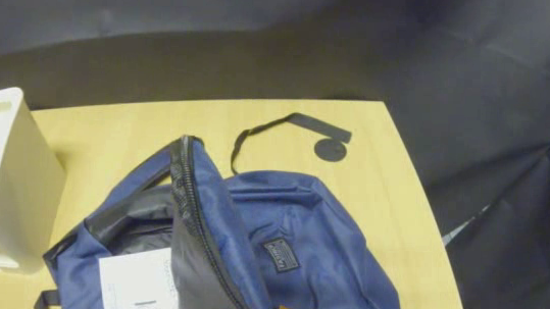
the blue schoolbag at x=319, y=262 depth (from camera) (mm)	362
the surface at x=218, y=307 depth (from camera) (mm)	133
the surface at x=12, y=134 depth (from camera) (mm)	352
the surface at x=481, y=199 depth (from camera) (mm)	758
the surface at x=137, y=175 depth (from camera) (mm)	508
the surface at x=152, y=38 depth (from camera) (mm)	520
